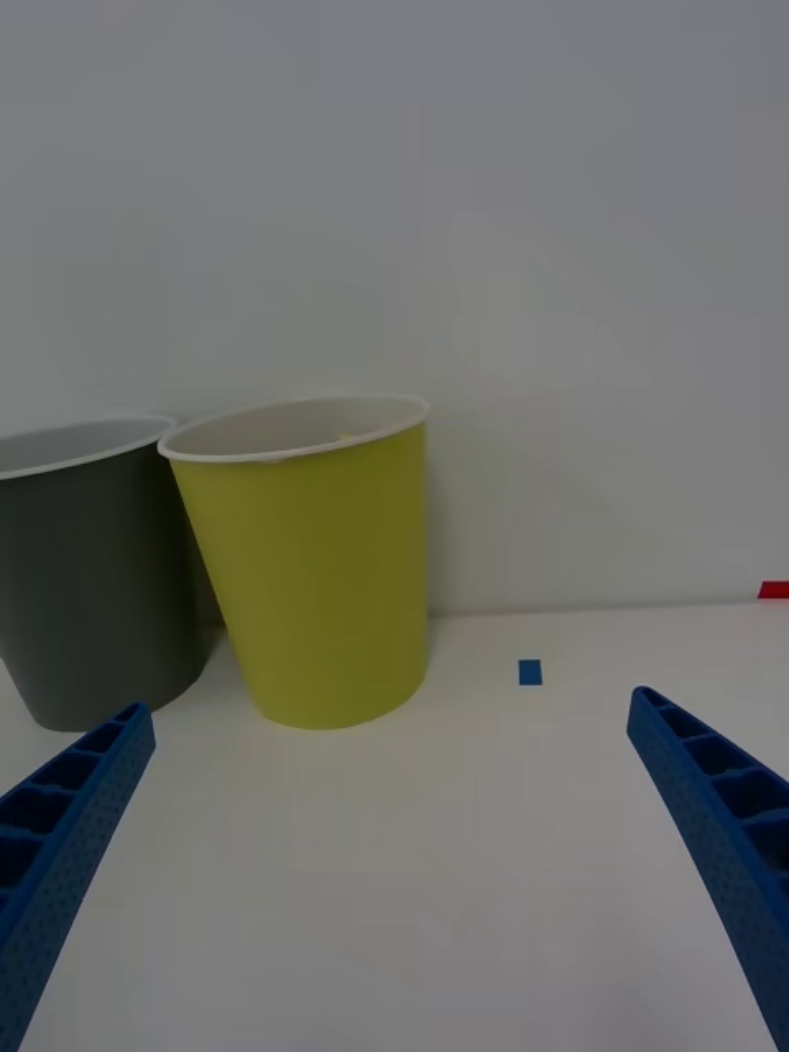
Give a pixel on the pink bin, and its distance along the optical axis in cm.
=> no pink bin visible
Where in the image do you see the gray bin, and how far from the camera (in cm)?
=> (91, 569), 47.4 cm
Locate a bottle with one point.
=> bottle not visible
